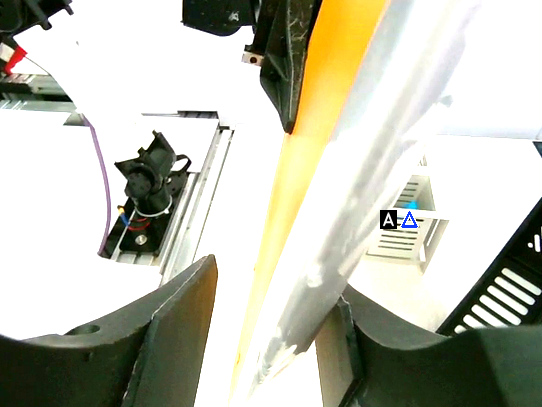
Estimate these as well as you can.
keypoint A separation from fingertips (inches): 15.4
